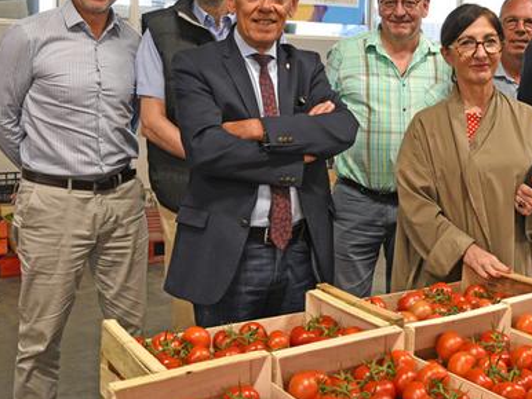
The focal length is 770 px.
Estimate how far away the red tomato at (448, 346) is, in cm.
180.1
